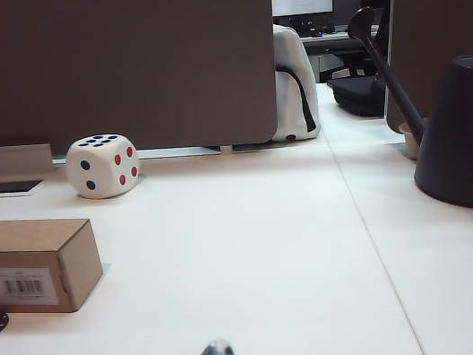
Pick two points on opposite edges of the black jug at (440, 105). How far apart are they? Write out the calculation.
Real size ≈ 16.7 cm
Opposite edges: (414, 175), (459, 56)
Apparent size = √((459 - 414)² + (175 - 56)²) = 127 px
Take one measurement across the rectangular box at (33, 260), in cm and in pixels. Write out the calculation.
Real size ≈ 9.0 cm
Opposite edges: (33, 220), (33, 311)
Apparent size = 311 - 220 = 91 px
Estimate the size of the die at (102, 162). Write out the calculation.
Real size ≈ 10.3 cm
Opposite edges: (102, 134), (102, 197)
Apparent size = 197 - 134 = 63 px
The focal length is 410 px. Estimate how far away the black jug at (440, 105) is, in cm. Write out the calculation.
Depth = focal length · real size / apparent size = 410 · 16.7 / 127 = 53.9 cm
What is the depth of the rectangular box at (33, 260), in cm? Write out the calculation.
Depth = focal length · real size / apparent size = 410 · 9.0 / 91 = 40.5 cm
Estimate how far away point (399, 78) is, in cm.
70.3
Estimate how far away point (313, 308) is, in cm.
36.8
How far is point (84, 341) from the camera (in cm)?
35.1
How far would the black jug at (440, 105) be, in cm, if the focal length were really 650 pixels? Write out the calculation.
Depth = focal length · real size / apparent size = 650 · 16.7 / 127 = 85.5 cm
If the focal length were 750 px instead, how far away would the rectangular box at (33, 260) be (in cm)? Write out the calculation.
Depth = focal length · real size / apparent size = 750 · 9.0 / 91 = 74.2 cm
